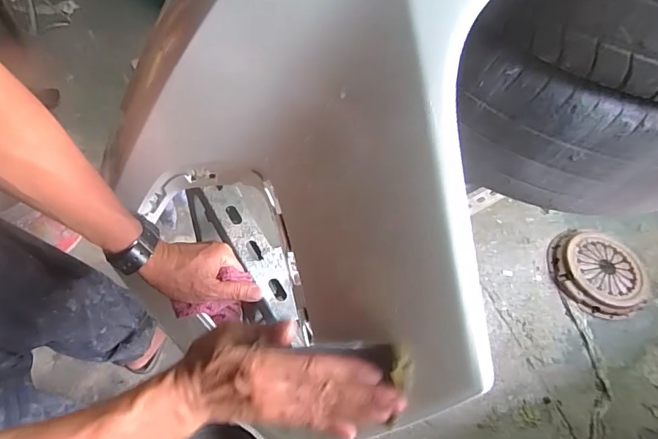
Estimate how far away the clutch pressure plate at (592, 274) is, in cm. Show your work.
Edge pixels: (549, 274), (647, 274)
Physical size ≈ 30.1 cm
Size in pixels = 647 - 549 = 98 px
Focal length ≈ 420 px
Distance from the camera = focal length * physical size / size in pixels = 420 * 30.1 / 98 = 129.0 cm
